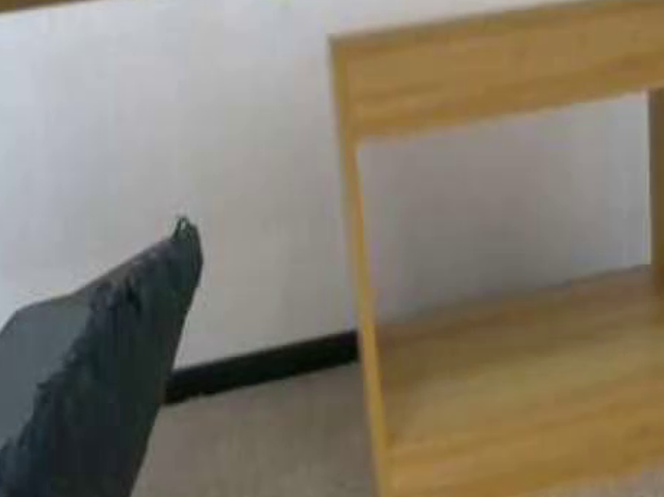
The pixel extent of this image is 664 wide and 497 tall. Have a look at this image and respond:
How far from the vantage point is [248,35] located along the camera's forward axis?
129.6cm

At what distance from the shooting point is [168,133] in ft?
4.33

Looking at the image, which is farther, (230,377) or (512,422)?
(230,377)

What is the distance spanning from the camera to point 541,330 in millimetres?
1116

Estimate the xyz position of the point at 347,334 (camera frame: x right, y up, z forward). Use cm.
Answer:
(3.7, -12.6, 138.3)

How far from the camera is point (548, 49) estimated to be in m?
0.82

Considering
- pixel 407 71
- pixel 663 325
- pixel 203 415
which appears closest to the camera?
pixel 407 71

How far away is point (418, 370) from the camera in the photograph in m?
1.08

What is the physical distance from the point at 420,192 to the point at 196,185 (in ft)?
1.36

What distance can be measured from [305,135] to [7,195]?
20.82 inches

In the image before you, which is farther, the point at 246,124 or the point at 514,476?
the point at 246,124

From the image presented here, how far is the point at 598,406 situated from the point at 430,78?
400 millimetres

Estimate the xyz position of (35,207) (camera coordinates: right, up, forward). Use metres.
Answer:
(-0.519, 0.055, 1.334)

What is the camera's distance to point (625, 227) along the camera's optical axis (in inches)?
53.56

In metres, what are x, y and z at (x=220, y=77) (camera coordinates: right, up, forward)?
(-0.194, 0.233, 1.308)

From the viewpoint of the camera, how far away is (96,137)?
131.8 centimetres

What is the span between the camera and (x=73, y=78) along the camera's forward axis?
1.30m

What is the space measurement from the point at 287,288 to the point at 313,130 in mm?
232

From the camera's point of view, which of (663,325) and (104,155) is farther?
(104,155)

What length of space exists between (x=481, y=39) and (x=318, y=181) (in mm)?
570

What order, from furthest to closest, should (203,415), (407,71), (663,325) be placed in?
(203,415), (663,325), (407,71)

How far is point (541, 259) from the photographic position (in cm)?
136.4

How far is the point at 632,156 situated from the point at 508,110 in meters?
0.65
